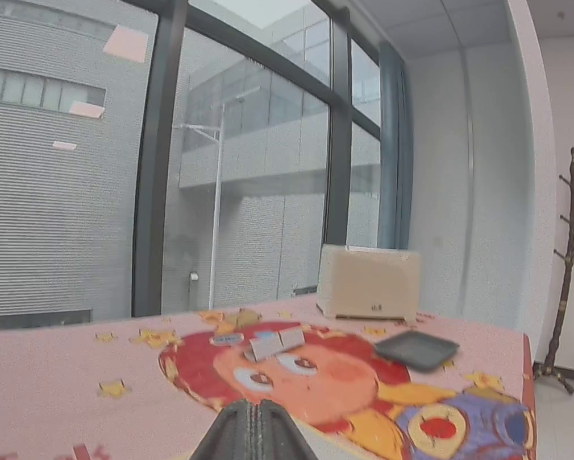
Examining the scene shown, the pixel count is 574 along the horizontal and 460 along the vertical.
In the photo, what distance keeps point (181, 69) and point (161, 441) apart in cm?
148.7

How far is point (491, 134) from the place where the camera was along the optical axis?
94.26 inches

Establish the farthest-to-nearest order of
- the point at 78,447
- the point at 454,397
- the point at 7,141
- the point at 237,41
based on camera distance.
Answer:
the point at 237,41
the point at 7,141
the point at 454,397
the point at 78,447

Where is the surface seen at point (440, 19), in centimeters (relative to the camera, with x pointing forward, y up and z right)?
(218.6, 184.7, 139.3)

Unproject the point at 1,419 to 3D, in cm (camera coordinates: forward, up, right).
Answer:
(14.8, -16.1, -24.0)

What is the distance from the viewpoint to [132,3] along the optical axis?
1068mm

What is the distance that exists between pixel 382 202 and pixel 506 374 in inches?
94.74

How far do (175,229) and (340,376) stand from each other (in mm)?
1094

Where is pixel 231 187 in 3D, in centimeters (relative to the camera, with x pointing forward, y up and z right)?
(153.1, 22.5, -29.0)

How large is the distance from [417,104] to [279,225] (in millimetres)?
2174

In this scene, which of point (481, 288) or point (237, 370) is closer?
point (237, 370)

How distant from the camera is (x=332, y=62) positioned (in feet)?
7.450

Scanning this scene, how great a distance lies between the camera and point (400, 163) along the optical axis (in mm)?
2702

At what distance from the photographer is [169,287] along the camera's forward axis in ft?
4.085

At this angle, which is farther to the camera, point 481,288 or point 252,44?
point 481,288

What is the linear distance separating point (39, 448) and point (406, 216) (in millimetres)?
2994

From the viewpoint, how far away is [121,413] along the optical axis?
21.6cm

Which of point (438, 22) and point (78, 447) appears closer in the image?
point (78, 447)

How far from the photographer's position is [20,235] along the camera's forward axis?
0.800 meters

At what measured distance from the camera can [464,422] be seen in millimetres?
255

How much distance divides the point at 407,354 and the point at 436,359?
1.83 inches

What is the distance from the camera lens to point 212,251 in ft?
4.747

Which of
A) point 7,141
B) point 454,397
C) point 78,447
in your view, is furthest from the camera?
point 7,141
